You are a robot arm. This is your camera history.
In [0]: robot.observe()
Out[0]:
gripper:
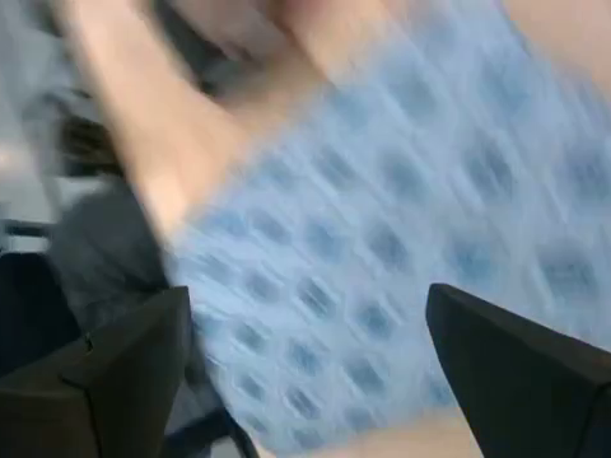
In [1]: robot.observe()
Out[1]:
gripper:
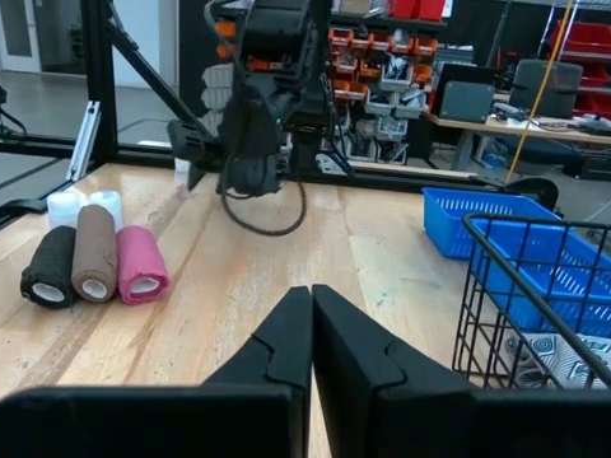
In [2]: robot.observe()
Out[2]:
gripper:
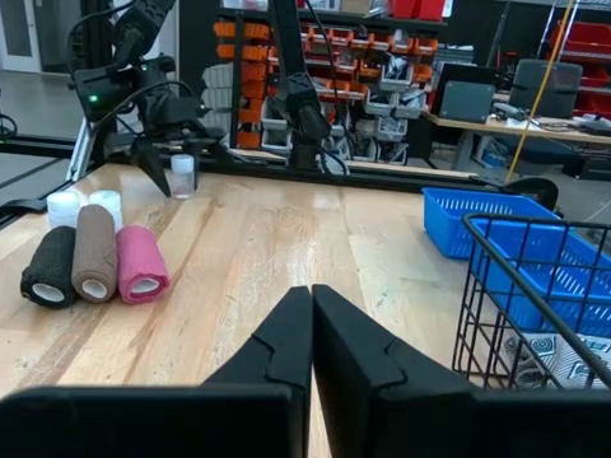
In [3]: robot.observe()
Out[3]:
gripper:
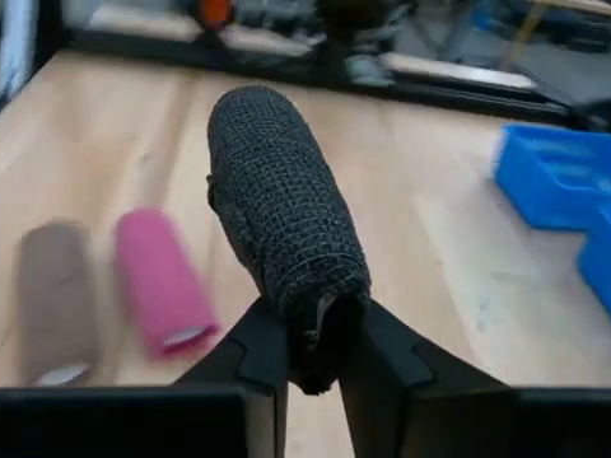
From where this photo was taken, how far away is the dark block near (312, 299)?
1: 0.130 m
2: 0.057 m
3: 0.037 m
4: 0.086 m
4
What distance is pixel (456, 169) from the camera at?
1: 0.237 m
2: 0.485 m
2
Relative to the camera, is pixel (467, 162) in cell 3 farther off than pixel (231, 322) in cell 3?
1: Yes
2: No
1
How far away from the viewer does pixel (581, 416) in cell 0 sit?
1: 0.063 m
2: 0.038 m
1
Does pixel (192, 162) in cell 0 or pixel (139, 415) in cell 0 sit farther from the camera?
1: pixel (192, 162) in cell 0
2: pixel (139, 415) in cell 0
1
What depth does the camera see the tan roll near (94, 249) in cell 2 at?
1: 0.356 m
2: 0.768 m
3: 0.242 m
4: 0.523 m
1
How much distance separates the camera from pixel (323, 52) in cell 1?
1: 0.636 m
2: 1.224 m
1
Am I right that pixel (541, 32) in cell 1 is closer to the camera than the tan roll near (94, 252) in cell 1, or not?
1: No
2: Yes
1
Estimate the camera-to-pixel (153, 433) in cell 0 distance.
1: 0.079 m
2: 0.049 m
1
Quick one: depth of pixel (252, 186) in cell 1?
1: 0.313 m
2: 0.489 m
2
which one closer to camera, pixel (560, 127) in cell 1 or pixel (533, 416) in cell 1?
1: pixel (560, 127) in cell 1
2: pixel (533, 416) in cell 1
2
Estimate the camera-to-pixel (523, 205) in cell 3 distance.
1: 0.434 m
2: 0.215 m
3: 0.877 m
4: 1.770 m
1
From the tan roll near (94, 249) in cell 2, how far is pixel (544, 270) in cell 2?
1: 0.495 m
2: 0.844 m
1
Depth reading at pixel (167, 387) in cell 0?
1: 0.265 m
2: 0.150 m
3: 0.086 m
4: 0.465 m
3
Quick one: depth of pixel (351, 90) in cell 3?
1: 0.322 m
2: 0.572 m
2
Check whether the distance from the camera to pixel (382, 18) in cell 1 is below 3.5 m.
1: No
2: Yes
2
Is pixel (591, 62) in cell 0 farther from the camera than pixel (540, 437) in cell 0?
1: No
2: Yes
2
